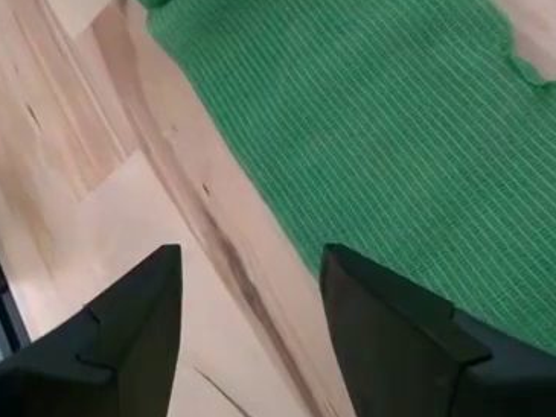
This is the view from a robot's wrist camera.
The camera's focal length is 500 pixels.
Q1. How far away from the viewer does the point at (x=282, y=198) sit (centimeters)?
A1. Its depth is about 18.5 cm.

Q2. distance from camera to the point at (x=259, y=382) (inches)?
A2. Estimated at 7.1 in.

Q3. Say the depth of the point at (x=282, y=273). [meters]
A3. Roughly 0.183 m from the viewpoint.

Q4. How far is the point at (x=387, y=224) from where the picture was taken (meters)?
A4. It's about 0.172 m away.

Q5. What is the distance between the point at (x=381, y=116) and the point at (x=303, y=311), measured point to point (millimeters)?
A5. About 73 mm, straight-line.

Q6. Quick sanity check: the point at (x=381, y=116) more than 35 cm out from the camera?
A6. No

